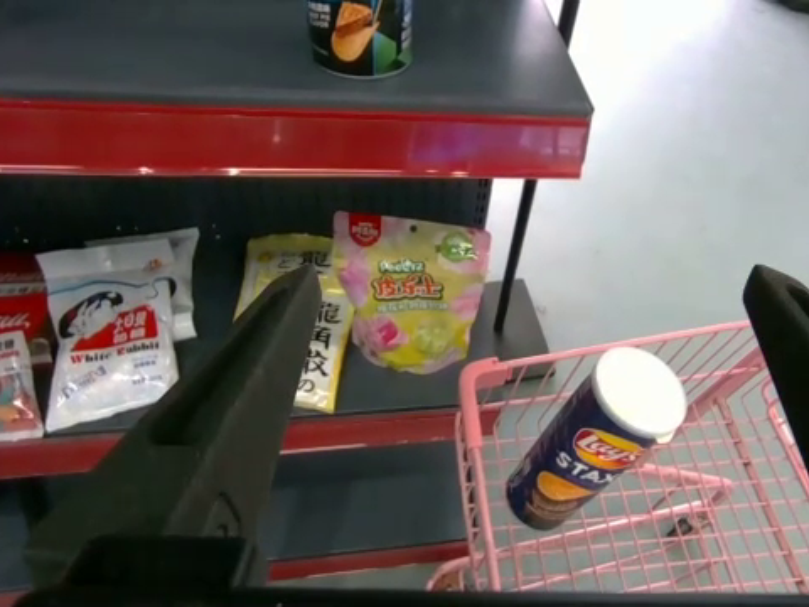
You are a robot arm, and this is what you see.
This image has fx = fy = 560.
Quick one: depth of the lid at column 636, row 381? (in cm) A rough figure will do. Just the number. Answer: 38
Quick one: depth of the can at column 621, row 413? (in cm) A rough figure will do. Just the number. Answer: 36
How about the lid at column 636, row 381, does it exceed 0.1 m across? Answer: no
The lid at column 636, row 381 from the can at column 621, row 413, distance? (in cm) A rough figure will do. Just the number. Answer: 3
